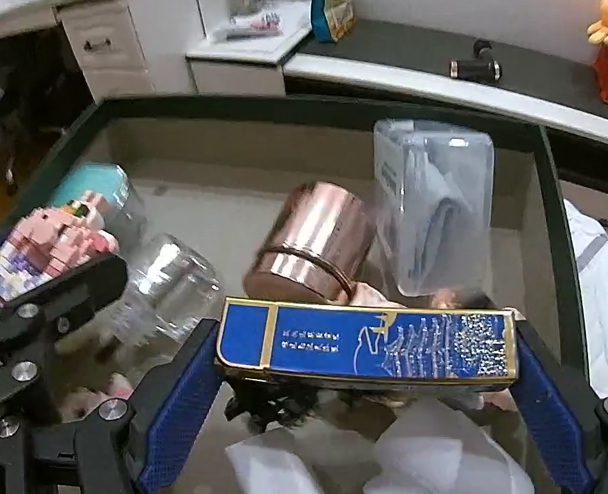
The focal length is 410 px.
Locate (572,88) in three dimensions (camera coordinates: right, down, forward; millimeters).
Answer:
(661, -393, 808)

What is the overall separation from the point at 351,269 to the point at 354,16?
1.197m

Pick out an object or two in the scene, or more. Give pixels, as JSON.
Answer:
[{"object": "clear jar", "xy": [169, 288]}]

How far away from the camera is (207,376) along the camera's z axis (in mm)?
104

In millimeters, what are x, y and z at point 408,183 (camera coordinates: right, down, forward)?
(36, -22, 138)

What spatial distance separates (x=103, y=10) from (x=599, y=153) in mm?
1249

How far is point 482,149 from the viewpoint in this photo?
0.411 ft

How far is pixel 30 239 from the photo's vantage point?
0.456 ft

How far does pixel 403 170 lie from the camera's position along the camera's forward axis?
0.447ft

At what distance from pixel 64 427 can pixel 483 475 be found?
0.111 m

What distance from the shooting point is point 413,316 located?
0.104 meters

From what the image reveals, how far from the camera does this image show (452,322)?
0.102 meters

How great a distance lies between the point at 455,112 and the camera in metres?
0.196

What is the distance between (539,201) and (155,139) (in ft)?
0.786

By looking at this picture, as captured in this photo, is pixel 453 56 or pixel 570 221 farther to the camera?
pixel 453 56

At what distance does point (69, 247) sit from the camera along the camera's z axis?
136mm

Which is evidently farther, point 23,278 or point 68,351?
point 68,351

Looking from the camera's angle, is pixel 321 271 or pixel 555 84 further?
pixel 555 84
